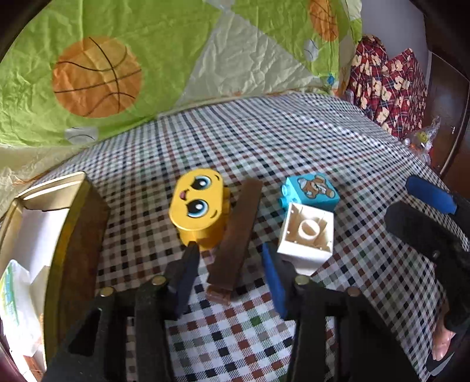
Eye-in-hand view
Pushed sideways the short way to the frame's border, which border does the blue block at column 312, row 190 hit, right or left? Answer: right
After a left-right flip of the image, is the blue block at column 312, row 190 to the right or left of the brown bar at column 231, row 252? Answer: left
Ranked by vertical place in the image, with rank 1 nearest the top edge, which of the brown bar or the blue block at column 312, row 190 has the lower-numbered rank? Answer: the blue block
